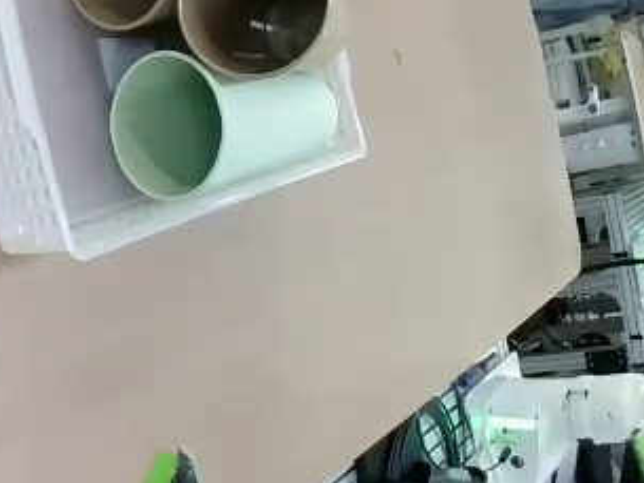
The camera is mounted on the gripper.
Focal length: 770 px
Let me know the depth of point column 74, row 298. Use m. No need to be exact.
0.42 m

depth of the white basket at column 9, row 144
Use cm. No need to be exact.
36 cm

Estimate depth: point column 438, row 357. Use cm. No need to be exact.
75 cm

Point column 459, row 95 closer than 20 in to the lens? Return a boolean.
False

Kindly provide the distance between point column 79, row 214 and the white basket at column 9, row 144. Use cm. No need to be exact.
8 cm

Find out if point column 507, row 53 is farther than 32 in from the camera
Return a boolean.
True

